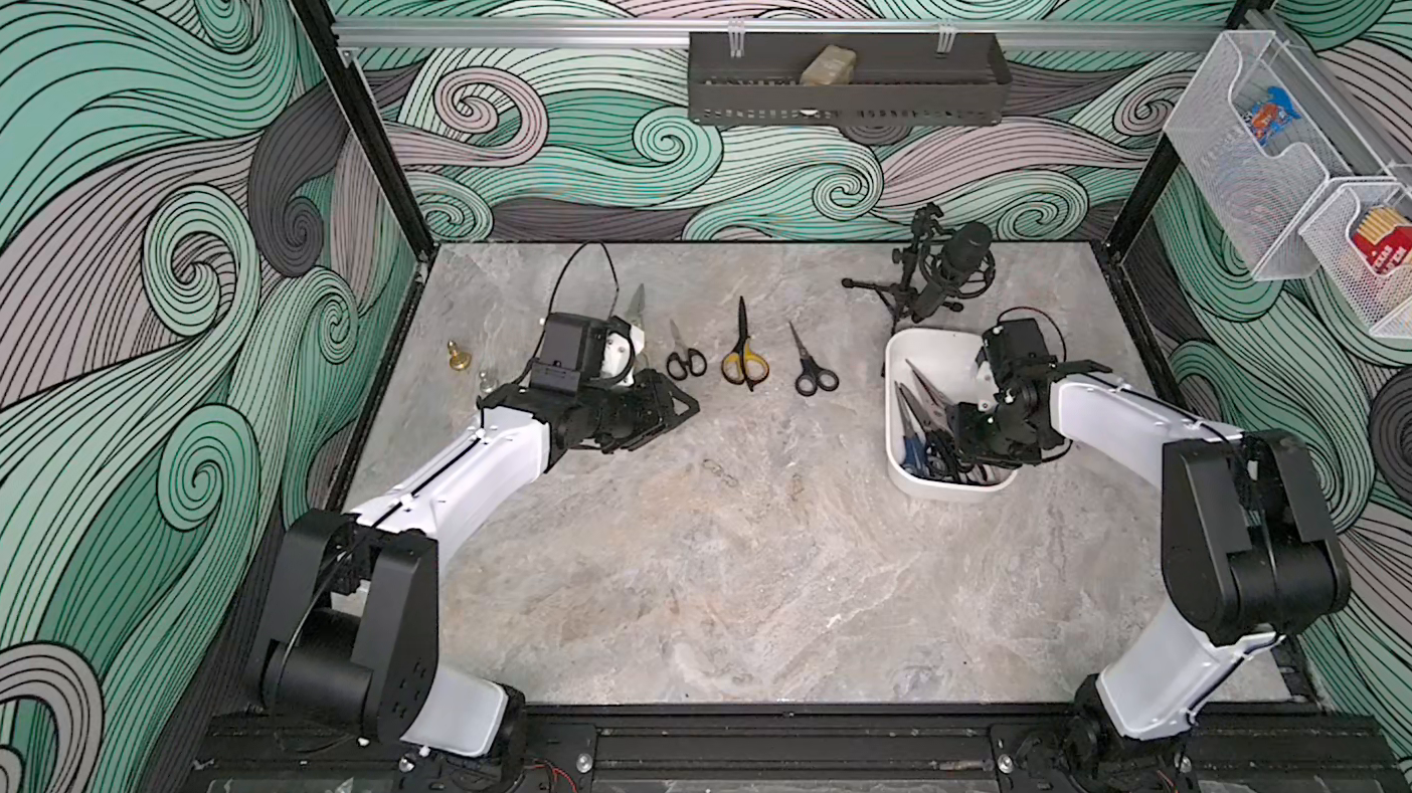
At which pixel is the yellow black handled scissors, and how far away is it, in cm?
(743, 362), 107.0 cm
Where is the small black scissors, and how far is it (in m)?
(681, 361), 1.087 m
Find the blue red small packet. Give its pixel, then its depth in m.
(1266, 119), 0.856 m
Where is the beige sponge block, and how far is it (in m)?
(832, 65), 0.927 m
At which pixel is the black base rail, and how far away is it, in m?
(1141, 754), 0.648 m
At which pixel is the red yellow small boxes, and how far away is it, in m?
(1389, 239), 0.671 m
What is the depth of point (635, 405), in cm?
78.6
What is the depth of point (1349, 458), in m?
0.814
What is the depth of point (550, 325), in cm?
70.8
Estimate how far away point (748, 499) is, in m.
0.947
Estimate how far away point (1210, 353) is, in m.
1.049
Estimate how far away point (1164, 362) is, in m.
1.143
